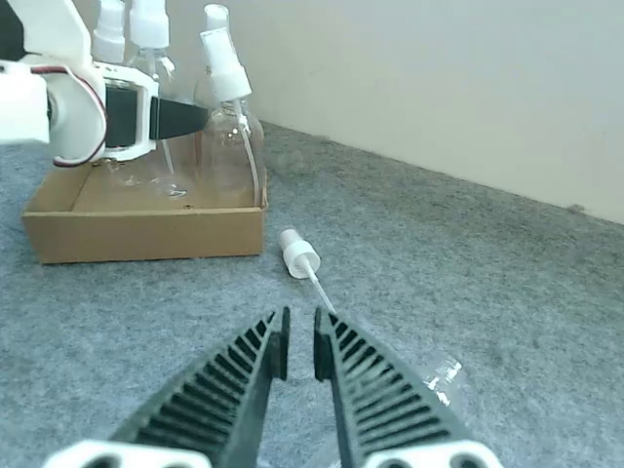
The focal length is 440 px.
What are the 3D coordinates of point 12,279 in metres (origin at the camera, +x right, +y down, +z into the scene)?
(-0.202, 0.029, 0.286)

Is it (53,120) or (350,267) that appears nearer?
(53,120)

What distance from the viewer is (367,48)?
43.5 centimetres

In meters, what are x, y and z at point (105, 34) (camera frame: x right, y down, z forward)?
(-0.157, -0.144, 0.317)

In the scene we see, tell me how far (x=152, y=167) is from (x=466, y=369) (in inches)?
12.63

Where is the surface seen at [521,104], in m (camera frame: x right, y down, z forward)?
(0.177, -0.116, 0.395)

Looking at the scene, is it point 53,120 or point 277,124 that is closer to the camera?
point 53,120

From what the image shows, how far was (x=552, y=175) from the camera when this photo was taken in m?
0.411

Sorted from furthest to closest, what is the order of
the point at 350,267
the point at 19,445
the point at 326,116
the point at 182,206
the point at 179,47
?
the point at 179,47 → the point at 326,116 → the point at 182,206 → the point at 350,267 → the point at 19,445

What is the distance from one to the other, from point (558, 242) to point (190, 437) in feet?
1.191

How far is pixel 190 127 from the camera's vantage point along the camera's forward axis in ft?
0.886

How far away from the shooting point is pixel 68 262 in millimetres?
299

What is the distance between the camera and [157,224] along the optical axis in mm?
291

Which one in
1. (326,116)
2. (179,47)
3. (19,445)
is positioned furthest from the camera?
(179,47)

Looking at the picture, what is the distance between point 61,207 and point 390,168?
298mm

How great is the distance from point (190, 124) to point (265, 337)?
7.59 inches

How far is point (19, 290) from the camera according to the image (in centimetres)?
27.9

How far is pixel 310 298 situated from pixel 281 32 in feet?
1.034

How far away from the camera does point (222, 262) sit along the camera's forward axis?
316mm

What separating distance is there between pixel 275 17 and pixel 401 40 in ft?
0.460

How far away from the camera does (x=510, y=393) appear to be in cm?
24.5

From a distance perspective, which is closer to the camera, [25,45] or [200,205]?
[25,45]

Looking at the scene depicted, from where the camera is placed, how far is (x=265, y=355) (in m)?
0.111
